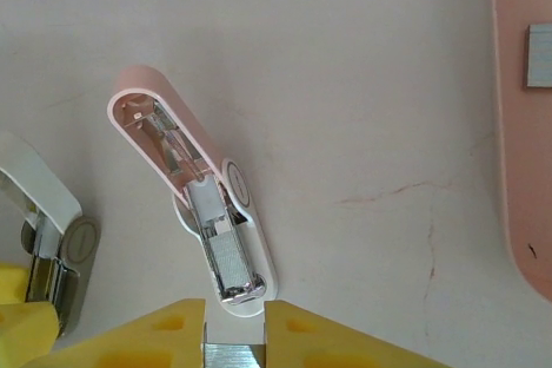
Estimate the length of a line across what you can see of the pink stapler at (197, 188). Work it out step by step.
Real size ≈ 3.1 cm
Endpoints: (173, 203), (235, 165)
Size in pixels = √((235 − 173)² + (203 − 165)²) = 73 px
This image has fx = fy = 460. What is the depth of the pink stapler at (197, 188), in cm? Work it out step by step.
Depth = focal length × real size ÷ size in pixels = 460 × 3.1 ÷ 73 = 19.5 cm
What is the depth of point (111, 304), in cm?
22.6
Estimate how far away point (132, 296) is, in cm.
22.3
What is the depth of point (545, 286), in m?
0.17
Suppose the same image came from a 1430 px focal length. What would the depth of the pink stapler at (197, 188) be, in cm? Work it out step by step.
Depth = focal length × real size ÷ size in pixels = 1430 × 3.1 ÷ 73 = 60.7 cm
